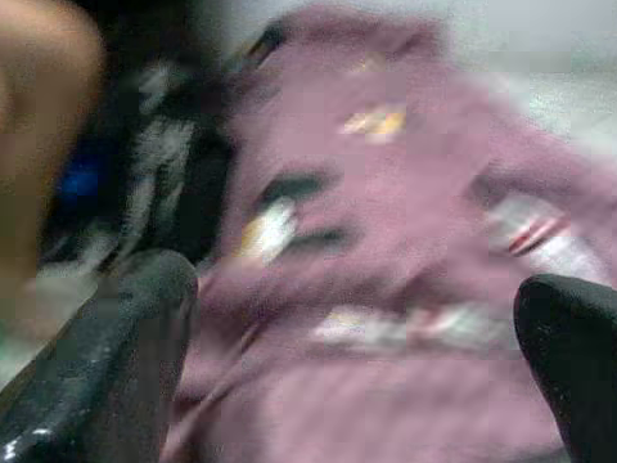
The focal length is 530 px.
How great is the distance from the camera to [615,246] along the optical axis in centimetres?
34.4

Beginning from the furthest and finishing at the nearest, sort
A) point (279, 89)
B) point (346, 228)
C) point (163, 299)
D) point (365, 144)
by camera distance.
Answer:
1. point (279, 89)
2. point (365, 144)
3. point (346, 228)
4. point (163, 299)

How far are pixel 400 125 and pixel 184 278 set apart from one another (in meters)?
0.755

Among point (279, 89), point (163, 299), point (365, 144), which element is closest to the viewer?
point (163, 299)

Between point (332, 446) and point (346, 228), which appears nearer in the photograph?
point (332, 446)

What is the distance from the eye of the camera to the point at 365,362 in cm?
28.7

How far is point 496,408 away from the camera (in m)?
0.263

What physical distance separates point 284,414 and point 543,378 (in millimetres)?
195

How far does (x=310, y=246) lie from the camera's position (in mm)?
423

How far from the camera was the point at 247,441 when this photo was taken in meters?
0.259

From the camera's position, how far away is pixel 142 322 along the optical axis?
0.073 metres

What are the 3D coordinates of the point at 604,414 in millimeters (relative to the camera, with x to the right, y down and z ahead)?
(43, 27, 73)

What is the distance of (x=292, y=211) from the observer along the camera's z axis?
486 mm

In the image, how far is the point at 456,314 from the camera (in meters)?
0.292

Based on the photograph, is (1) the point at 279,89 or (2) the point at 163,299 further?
(1) the point at 279,89

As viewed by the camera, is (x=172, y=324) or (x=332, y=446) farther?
(x=332, y=446)

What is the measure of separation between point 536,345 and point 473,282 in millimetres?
220

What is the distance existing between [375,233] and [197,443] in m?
0.222

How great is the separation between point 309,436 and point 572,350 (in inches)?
7.83

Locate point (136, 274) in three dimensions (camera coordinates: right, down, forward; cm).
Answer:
(-2.9, 0.7, 8.7)

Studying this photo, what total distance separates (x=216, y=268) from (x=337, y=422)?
0.126m

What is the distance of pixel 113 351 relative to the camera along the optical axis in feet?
0.214

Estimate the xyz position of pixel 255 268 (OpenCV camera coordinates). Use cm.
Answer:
(-3.3, 2.3, 32.4)
